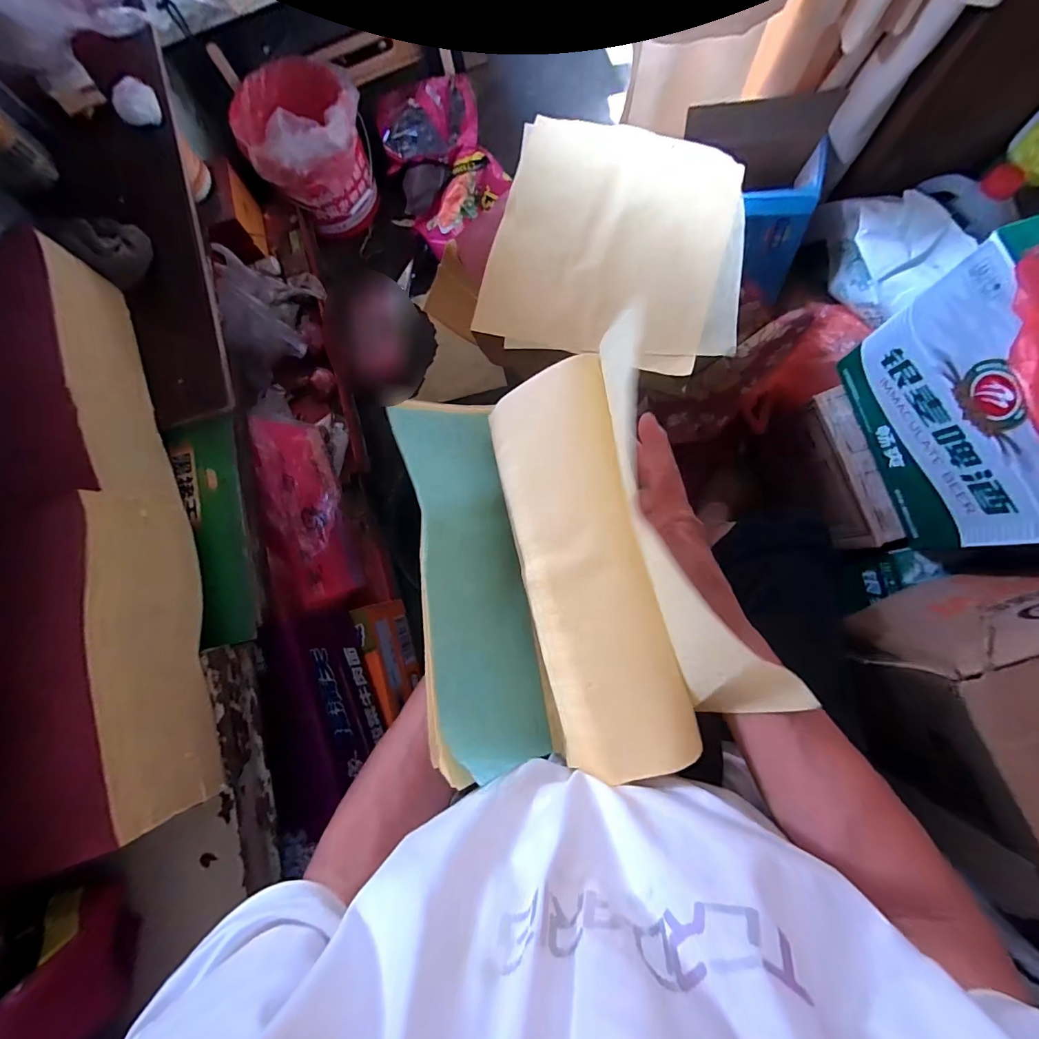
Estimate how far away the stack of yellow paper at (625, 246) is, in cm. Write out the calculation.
Endpoints: (494, 237), (741, 278)
Actual size ≈ 31.5 cm
Apparent size = √((741 − 494)² + (278 − 237)²) = 250 px
Focal length ≈ 440 px
Distance = focal length × actual size / apparent size = 440 × 31.5 / 250 = 55.4 cm
